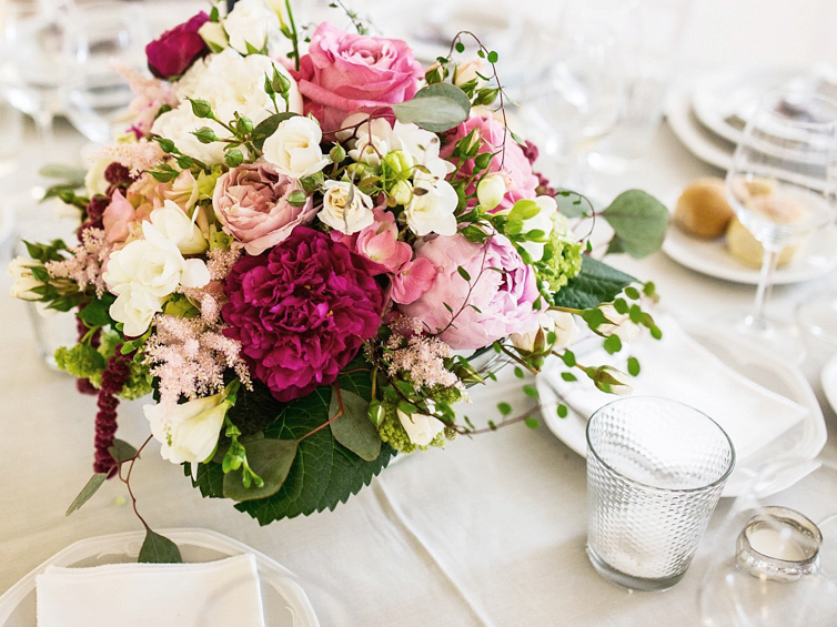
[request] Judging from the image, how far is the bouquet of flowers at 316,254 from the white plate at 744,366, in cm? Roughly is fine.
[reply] 40 cm
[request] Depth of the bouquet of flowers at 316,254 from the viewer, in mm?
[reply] 790 mm
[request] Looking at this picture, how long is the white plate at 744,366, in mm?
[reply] 194 mm
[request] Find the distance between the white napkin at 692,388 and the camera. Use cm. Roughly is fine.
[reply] 100 cm
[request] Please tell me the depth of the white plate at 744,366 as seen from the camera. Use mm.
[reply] 1033 mm
